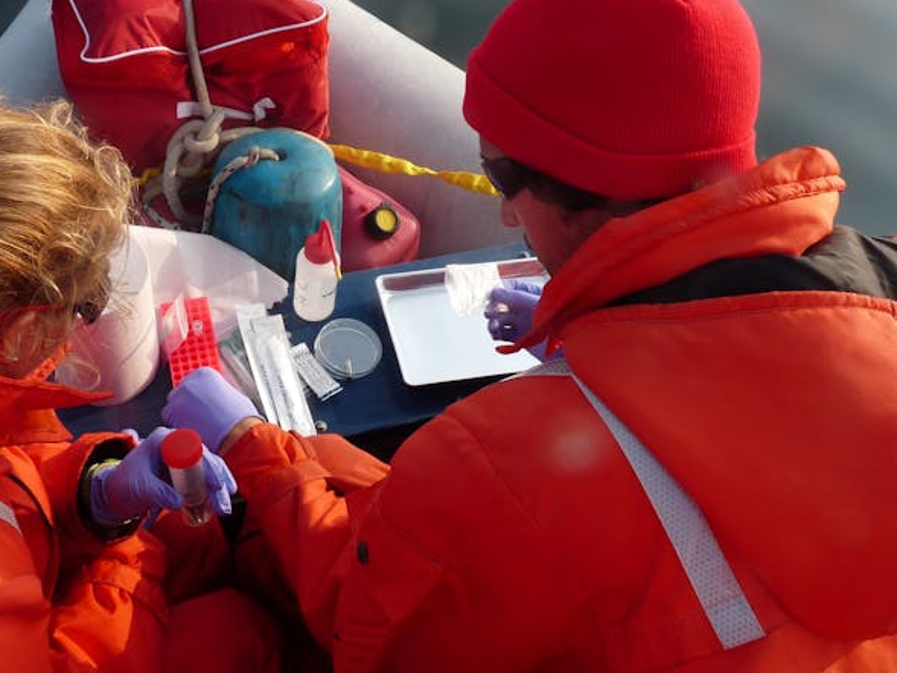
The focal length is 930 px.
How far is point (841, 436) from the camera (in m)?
0.754
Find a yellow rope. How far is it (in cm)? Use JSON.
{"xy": [386, 165], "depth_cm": 172.4}
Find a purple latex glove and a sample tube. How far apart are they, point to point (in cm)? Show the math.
Purple latex glove: at (151, 486), depth ≈ 111.3 cm
Sample tube: at (188, 474), depth ≈ 108.8 cm
Difference in the image plane ≈ 5.2 cm
Depth difference = 111.3 − 108.8 = 2.5 cm
Total distance = √(difference in the image plane² + depth difference²) = √(5.2² + 2.5²) = 5.8 cm
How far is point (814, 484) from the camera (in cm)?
75.2
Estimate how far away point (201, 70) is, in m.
1.639
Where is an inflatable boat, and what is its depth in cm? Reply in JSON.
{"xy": [364, 114], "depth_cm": 187.9}
